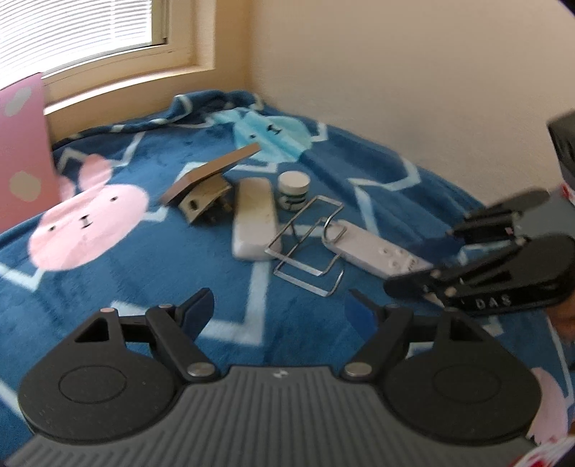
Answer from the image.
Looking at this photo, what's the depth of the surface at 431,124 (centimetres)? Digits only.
28.8
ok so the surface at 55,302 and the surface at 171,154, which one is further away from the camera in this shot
surface at 171,154
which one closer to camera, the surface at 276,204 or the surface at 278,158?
surface at 276,204
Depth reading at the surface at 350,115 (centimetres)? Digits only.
37.4
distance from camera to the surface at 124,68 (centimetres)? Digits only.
38.3
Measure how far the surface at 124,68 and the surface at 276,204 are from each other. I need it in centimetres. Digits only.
42.0
